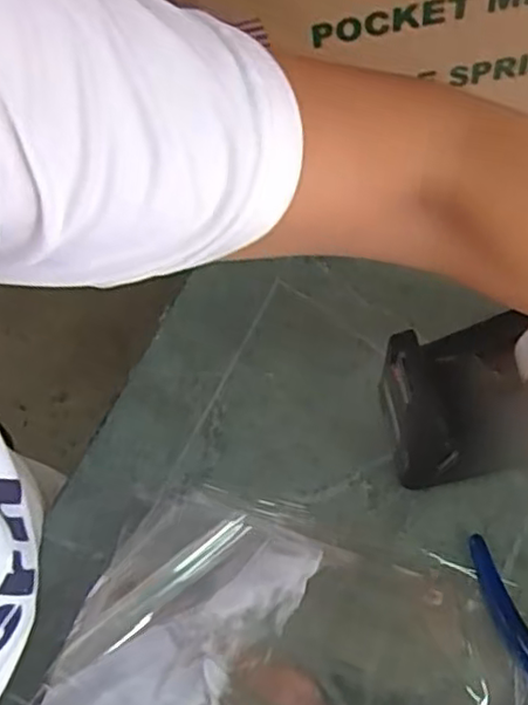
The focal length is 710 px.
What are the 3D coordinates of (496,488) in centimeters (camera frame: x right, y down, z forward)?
(14.7, 8.5, 42.5)

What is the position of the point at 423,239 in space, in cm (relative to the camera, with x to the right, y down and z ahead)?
(6.6, -4.5, 29.4)

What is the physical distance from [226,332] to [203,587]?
0.603 feet

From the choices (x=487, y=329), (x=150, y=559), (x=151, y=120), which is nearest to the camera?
(x=151, y=120)

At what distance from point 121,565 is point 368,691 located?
0.574 feet

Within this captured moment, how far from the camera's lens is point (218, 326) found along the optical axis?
0.53 meters

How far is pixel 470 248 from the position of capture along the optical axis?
0.29 metres

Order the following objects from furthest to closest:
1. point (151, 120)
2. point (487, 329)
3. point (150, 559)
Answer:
point (150, 559) > point (487, 329) > point (151, 120)

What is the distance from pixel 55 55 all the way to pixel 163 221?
54mm

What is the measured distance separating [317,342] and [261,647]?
21.2 centimetres

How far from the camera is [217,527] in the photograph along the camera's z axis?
44.4 centimetres

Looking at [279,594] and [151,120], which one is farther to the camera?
[279,594]

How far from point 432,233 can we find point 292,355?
225mm

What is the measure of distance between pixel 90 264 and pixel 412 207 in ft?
0.40

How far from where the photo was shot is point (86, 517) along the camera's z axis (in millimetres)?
474

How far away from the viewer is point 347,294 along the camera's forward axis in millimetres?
529

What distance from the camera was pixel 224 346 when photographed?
51.8 cm

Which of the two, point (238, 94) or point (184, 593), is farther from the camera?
point (184, 593)

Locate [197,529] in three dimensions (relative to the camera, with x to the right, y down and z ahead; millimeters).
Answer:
(-42, 114, 447)

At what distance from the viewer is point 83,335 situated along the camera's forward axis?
1.46 meters

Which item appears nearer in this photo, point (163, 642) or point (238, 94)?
point (238, 94)

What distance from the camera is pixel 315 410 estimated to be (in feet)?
1.57

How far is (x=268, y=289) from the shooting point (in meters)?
0.54
